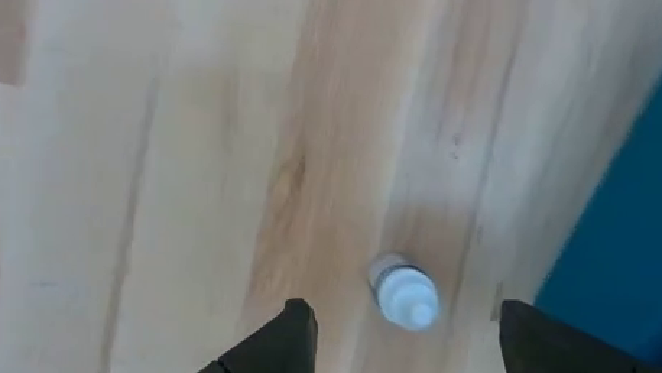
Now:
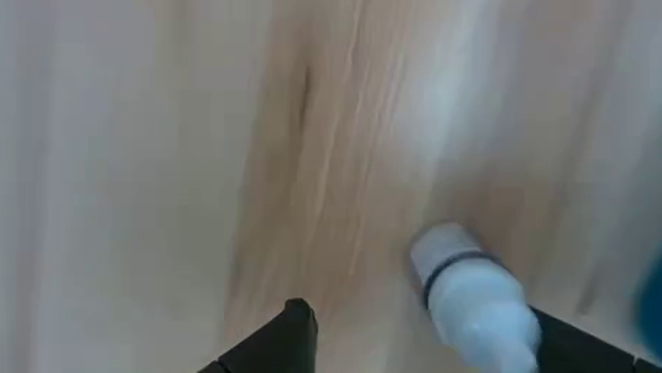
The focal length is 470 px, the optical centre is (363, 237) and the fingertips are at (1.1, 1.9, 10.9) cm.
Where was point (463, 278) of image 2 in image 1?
[406, 290]
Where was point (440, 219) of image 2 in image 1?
[388, 250]
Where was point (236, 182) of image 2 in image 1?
[254, 225]
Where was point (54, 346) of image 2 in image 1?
[131, 332]
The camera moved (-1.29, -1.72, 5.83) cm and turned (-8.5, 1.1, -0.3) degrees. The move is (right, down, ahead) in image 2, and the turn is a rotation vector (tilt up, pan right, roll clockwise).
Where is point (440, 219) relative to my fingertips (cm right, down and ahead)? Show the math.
Same point in image 1: (388, 250)
Lens distortion: small
With the camera's turn undone = (388, 250) rotated by (8.5, -1.1, 0.3) degrees = (379, 180)
Disparity in x = 379 − 440 = -61 px
Pixels from centre = 379 − 363 = 16 px
Depth = (focal length × move right − pixels from centre × move ahead) ÷ disparity = (470 × (-1.29) − 16 × 5.83) ÷ (-61) = (-606.3 − 93.28) ÷ (-61) = -699.58 ÷ (-61) = 11.5 cm
Right of the camera = (x − centre x) × depth ÷ focal length = (440 − 363) × 11.5 ÷ 470 = 1.9 cm
Down from the camera = (y − centre y) × depth ÷ focal length = (219 − 237) × 11.5 ÷ 470 = -0.4 cm
From the fingertips = (right, down, depth) − fingertips = (1.9, -0.4, 11.5) − (1.1, 1.9, 10.9) = (0.8, -2.3, 0.6) cm
Would the fingertips close on that exact spot? no
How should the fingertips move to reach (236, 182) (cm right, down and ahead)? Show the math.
Same point in image 1: (254, 225)
Lens distortion: small
With the camera's turn undone = (254, 225) rotated by (8.5, -1.1, 0.3) degrees = (243, 154)
Disparity in y = 154 − 182 = -28 px
Pixels from centre = 154 − 237 = -83 px
Depth = (focal length × move down − pixels from centre × move ahead) ÷ disparity = (470 × (-1.72) − (-83) × 5.83) ÷ (-28) = (-808.4 − (-483.89)) ÷ (-28) = -324.51 ÷ (-28) = 11.6 cm
Right of the camera = (x − centre x) × depth ÷ focal length = (236 − 363) × 11.6 ÷ 470 = -3.1 cm
Down from the camera = (y − centre y) × depth ÷ focal length = (182 − 237) × 11.6 ÷ 470 = -1.4 cm
From the fingertips = (right, down, depth) − fingertips = (-3.1, -1.4, 11.6) − (1.1, 1.9, 10.9) = (-4.2, -3.3, 0.7) cm
Would the fingertips close on that exact spot? no
